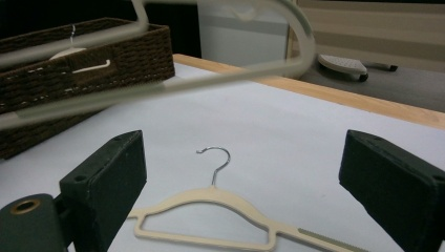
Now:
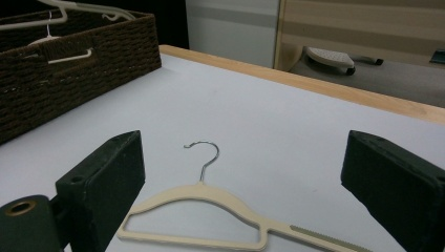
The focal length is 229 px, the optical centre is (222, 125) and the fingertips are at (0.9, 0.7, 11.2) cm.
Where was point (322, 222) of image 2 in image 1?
[330, 226]
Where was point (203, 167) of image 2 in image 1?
[214, 171]
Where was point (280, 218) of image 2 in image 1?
[289, 222]
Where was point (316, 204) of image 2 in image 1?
[324, 208]
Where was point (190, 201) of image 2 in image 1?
[202, 203]
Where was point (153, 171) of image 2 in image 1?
[167, 175]
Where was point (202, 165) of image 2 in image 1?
[213, 170]
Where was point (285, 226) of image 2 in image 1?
[294, 229]
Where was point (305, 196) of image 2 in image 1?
[313, 201]
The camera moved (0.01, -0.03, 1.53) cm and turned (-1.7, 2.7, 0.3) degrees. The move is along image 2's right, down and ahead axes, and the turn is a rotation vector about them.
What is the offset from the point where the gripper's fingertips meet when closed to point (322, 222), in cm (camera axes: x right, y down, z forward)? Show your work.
Match in image 1: (330, 226)
Lens distortion: small
Without the rotation = (330, 226) rotated by (1.7, -2.7, -0.3) degrees = (316, 215)
Shift in y = 215 - 222 = -7 px, too small to triangulate
Depth: about 23.5 cm
Right of the camera = (x - centre x) * depth / focal length = (322 - 222) * 23.5 / 229 = 10.3 cm
Down from the camera = (y - centre y) * depth / focal length = (222 - 125) * 23.5 / 229 = 10.0 cm
From the fingertips = (right, down, depth) - fingertips = (10.3, 10.0, 23.5) - (0.9, 0.7, 11.2) = (9.4, 9.3, 12.3) cm
Is that point where the fingertips would close? no
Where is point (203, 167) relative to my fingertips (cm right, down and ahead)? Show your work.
Match in image 1: (214, 171)
Lens distortion: small
Without the rotation = (214, 171) rotated by (1.7, -2.7, -0.3) degrees = (203, 164)
Shift in y = 164 - 167 = -3 px, too small to triangulate
Depth: about 29.8 cm
Right of the camera = (x - centre x) * depth / focal length = (203 - 222) * 29.8 / 229 = -2.5 cm
Down from the camera = (y - centre y) * depth / focal length = (167 - 125) * 29.8 / 229 = 5.5 cm
From the fingertips = (right, down, depth) - fingertips = (-2.5, 5.5, 29.8) - (0.9, 0.7, 11.2) = (-3.4, 4.8, 18.6) cm
Is that point where the fingertips would close? no
